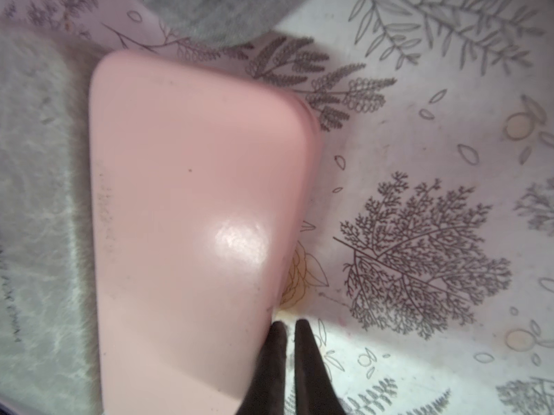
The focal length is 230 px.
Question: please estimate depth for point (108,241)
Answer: Measured from the camera, point (108,241) is 90 mm away.

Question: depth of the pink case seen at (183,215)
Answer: The pink case seen at (183,215) is at a depth of 78 mm.

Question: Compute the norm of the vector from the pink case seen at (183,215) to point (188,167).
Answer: Measured point to point, the pink case seen at (183,215) and point (188,167) are 15 mm apart.

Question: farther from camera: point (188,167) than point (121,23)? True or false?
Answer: false

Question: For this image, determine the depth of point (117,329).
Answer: Relative to the camera, point (117,329) sits at a depth of 101 mm.

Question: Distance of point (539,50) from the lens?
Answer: From the viewpoint of this photo, point (539,50) is 65 mm away.

